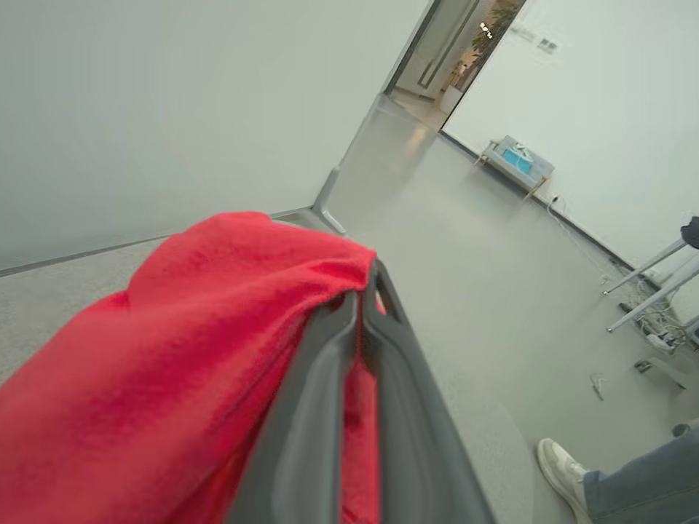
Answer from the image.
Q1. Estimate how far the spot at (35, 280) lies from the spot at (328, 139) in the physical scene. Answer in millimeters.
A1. Roughly 814 mm

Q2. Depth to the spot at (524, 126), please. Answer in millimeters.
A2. Roughly 3189 mm

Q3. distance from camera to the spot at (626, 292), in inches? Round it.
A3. Roughly 99 in

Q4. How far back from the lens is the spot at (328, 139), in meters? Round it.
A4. Roughly 0.98 m

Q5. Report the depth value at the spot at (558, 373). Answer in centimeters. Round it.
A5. Roughly 136 cm

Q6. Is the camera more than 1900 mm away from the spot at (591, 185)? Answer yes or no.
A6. Yes

